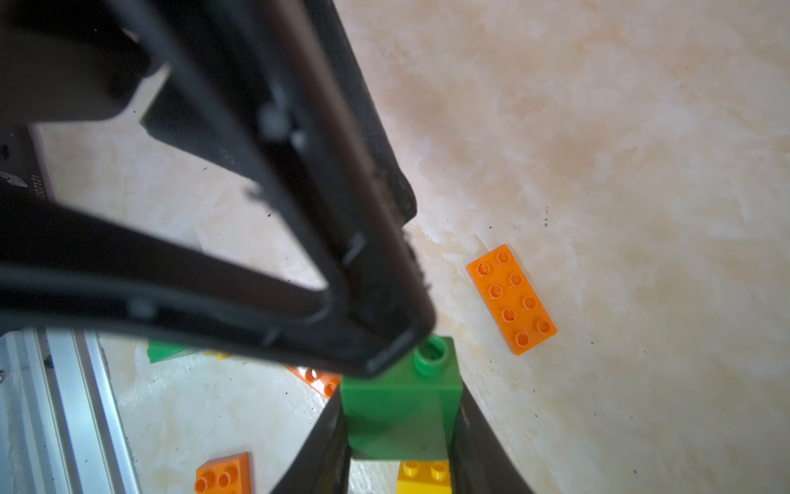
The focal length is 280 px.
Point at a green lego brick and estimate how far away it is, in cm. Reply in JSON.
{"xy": [399, 408], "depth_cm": 7.3}
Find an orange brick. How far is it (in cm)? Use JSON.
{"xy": [514, 304], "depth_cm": 19.0}
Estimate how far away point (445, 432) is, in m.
0.07
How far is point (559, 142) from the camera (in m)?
0.22
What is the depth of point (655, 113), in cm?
21.8
